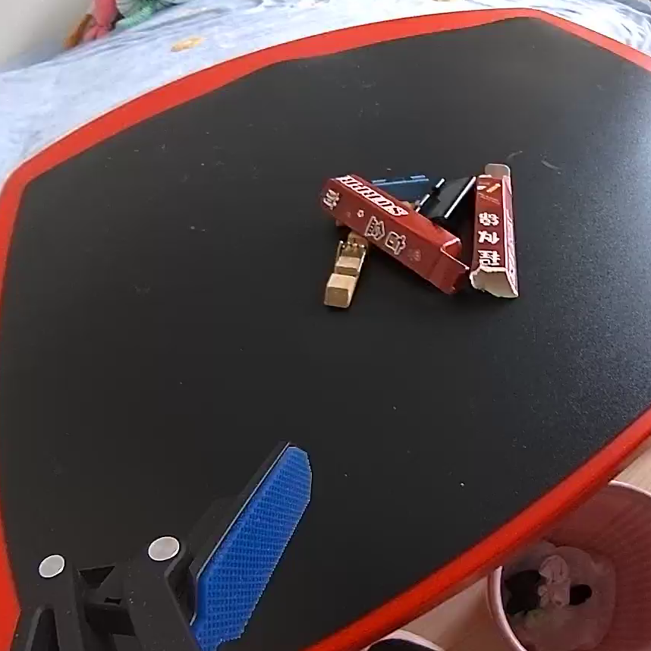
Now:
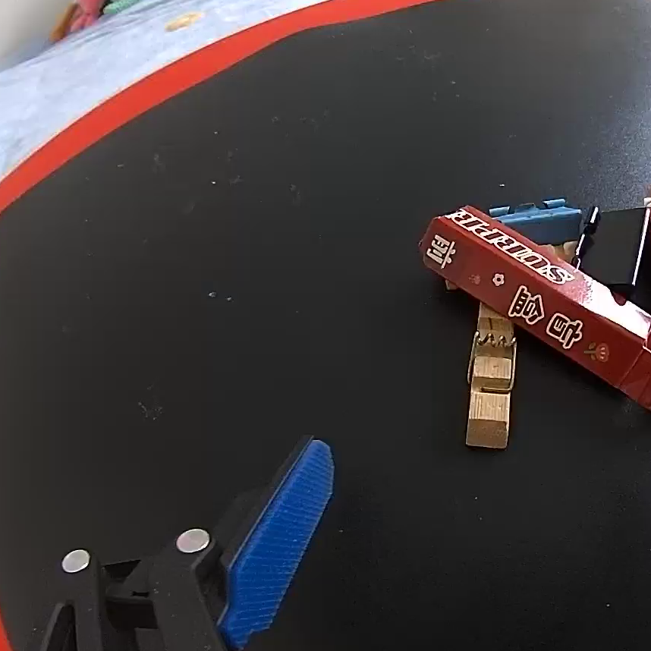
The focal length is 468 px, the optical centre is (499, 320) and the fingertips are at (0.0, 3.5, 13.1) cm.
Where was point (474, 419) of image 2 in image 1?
[329, 287]
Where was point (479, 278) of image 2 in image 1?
[350, 213]
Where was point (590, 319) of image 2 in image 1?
[410, 235]
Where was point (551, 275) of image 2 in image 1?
[392, 211]
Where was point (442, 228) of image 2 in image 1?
[333, 185]
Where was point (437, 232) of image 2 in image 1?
[330, 187]
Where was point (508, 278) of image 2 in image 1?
[366, 213]
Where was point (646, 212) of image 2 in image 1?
[473, 179]
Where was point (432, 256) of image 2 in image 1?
[326, 202]
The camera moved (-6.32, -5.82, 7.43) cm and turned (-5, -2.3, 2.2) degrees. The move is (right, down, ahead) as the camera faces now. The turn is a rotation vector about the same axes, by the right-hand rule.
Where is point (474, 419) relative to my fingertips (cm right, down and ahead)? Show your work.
Match in image 1: (329, 287)
Lens distortion: small
Without the rotation = (329, 287) rotated by (5, 2.3, -2.2) degrees = (347, 253)
Parallax in y = 253 - 419 = -166 px
Pixels from centre = 253 - 320 = -67 px
Depth = (focal length · move down - pixels from centre · move ahead) / parallax = (468 · (-5.82) - (-67) · 7.43) / (-166) = (-2723.76 - (-497.81)) / (-166) = -2225.95 / (-166) = 13.4 cm
Right of the camera = (x - centre x) · depth / focal length = (474 - 499) · 13.4 / 468 = -0.7 cm
Down from the camera = (y - centre y) · depth / focal length = (419 - 320) · 13.4 / 468 = 2.8 cm
Offset = (right, down, depth) - fingertips = (-0.7, 2.8, 13.4) - (0.0, 3.5, 13.1) = (-0.7, -0.7, 0.3) cm
Would the fingertips close on that exact spot? maybe
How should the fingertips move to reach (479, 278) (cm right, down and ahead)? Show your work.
Match in image 1: (350, 213)
Lens distortion: too large to triangulate
Depth ≈ 15.0 cm
Right of the camera = (x - centre x) · depth / focal length = (479 - 499) · 15.0 / 468 = -0.6 cm
Down from the camera = (y - centre y) · depth / focal length = (278 - 320) · 15.0 / 468 = -1.3 cm
Offset = (right, down, depth) - fingertips = (-0.6, -1.3, 15.0) - (0.0, 3.5, 13.1) = (-0.6, -4.8, 1.9) cm
Would the fingertips close on that exact spot? no
